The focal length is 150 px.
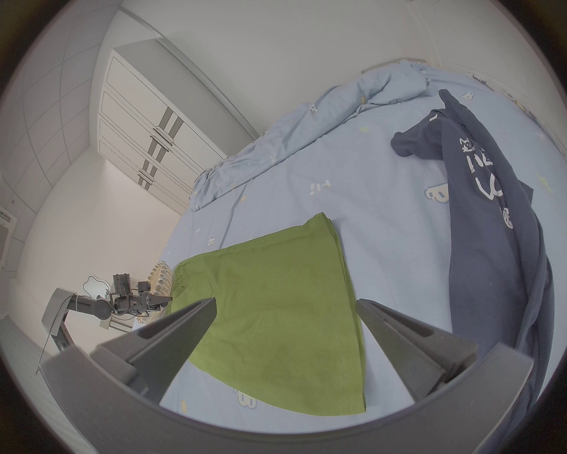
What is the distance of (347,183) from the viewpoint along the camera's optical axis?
28.0 centimetres

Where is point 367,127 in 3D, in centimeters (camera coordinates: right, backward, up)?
(23.3, -34.6, 27.5)

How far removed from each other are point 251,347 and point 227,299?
116 mm

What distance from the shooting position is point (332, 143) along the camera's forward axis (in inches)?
15.69

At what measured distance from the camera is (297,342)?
0.544 feet

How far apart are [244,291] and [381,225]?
10.07 inches

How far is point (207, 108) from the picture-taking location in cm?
105.5

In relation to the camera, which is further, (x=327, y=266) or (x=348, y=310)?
(x=327, y=266)

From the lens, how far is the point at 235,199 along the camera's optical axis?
0.579 m

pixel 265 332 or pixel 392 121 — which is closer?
pixel 265 332

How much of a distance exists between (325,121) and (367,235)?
0.431 metres

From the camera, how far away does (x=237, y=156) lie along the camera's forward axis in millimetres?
859

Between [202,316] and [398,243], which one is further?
[398,243]

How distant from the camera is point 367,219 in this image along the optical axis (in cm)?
21.5

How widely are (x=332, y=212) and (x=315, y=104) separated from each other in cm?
48.3

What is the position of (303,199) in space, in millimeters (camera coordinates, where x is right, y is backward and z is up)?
(44, -332, 60)

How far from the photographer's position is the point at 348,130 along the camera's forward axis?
393mm

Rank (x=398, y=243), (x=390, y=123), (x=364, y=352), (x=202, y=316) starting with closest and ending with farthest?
1. (x=202, y=316)
2. (x=364, y=352)
3. (x=398, y=243)
4. (x=390, y=123)

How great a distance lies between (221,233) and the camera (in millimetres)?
485

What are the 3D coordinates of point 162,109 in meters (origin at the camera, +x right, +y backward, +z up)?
(-0.946, -0.813, 0.918)

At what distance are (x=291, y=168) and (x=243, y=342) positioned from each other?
1.452 ft

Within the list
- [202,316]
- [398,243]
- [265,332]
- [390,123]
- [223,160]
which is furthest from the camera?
[223,160]

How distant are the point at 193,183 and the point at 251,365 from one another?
5.903 ft
